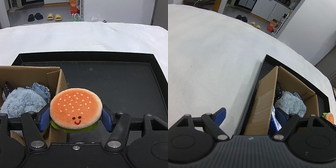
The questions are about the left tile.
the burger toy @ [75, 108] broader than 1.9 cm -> yep
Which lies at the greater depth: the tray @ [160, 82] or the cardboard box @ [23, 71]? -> the tray
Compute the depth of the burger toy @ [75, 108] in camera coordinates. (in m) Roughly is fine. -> 0.11 m
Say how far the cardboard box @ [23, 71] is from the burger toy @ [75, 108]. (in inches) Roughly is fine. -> 6 in
